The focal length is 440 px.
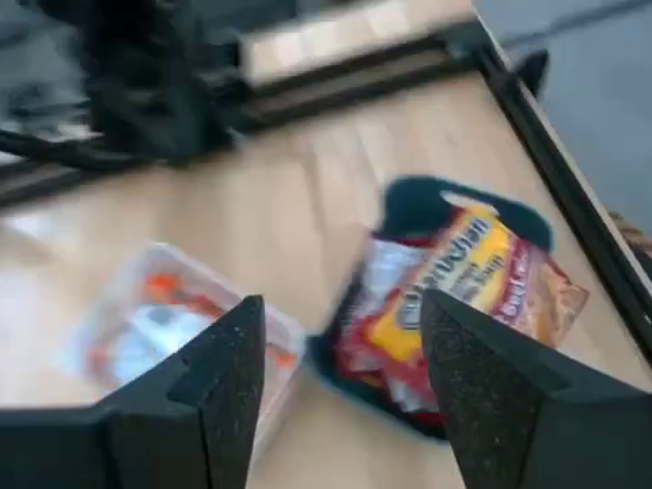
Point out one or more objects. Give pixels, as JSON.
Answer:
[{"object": "brown-red packets", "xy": [461, 291]}]

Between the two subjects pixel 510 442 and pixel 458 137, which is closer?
pixel 510 442

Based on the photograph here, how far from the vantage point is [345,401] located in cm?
39.2

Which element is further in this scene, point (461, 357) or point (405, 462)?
point (405, 462)

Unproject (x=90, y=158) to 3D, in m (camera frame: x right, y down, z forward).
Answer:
(-0.295, -0.108, 0.530)

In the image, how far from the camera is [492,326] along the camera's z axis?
0.279 ft

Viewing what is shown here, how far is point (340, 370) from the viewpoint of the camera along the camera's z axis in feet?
1.116

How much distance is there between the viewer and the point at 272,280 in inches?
17.86

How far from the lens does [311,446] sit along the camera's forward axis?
377mm

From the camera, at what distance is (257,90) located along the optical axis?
0.553 meters

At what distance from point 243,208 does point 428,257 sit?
0.857ft

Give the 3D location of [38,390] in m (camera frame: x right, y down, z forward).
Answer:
(-0.293, 0.149, 0.426)

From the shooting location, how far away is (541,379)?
2.66 inches

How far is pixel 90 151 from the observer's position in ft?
1.738

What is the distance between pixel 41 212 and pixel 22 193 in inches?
1.58

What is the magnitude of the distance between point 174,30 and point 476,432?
1.142 feet

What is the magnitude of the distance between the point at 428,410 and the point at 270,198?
292 millimetres

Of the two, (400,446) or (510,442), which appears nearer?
(510,442)
